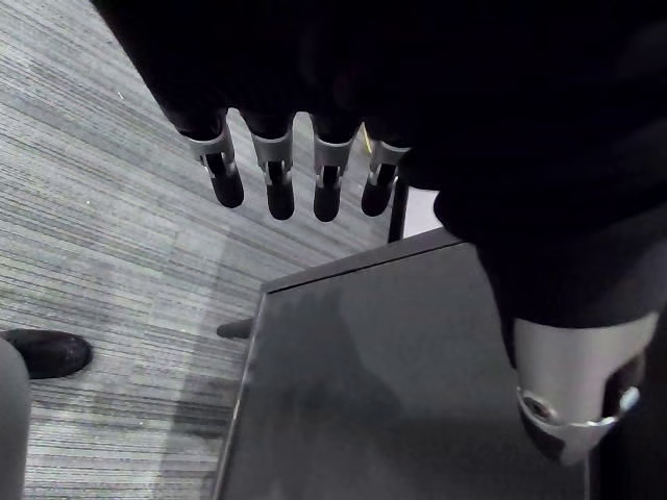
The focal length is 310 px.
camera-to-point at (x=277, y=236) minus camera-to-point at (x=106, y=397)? 8.1 inches
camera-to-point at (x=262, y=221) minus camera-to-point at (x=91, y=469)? 8.3 inches
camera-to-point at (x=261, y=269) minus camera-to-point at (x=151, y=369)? 5.3 inches
